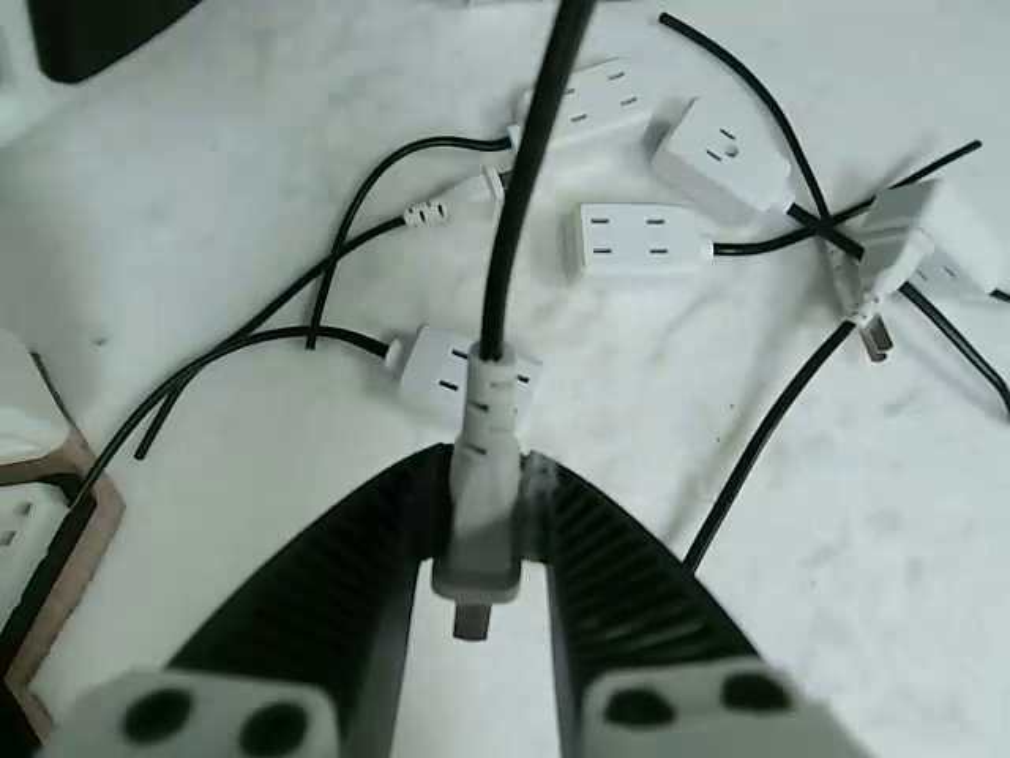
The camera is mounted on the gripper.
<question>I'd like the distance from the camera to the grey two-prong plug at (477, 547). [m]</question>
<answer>0.122 metres or so.</answer>
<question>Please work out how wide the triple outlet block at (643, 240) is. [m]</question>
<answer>About 0.031 metres.</answer>
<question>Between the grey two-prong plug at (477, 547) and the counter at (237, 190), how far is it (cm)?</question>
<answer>It's about 20.9 centimetres.</answer>
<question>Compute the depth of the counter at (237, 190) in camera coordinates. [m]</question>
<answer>0.278 metres, roughly.</answer>
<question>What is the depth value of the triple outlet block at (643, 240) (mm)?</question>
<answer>It's roughly 280 millimetres from the lens.</answer>
